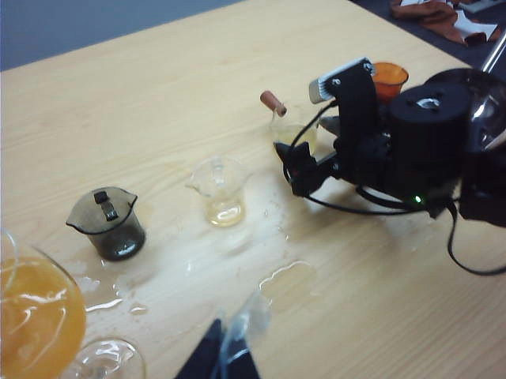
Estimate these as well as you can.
[request] Determine the left-right offset of the wet patches at [281, 276] from the fingertips. In m, please. Leave out the unit. Use signs: + is right.
[reply] 0.029
[request] how far ahead along the gripper direction is the wet patches at [281, 276]
In m, please. Leave out the unit.
[reply] 0.219
